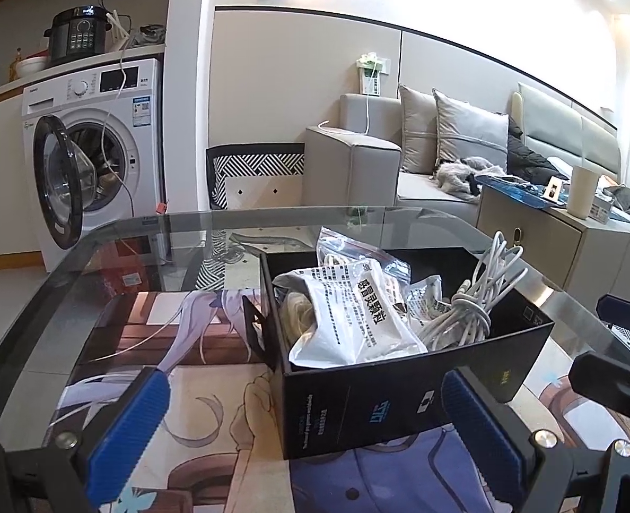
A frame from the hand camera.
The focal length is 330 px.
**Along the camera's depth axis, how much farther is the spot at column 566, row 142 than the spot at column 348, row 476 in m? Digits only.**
1.7

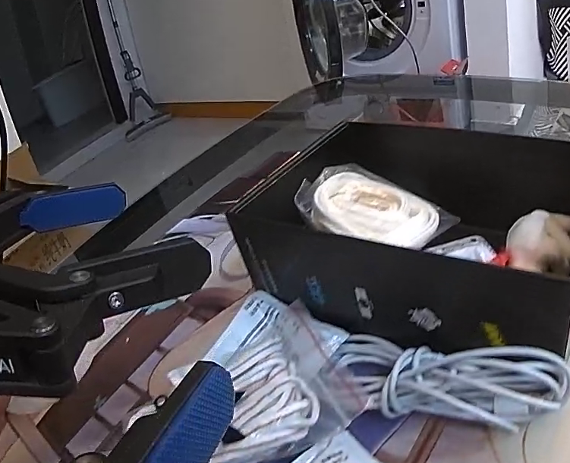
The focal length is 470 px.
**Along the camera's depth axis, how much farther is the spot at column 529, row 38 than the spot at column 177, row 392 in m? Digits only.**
1.2

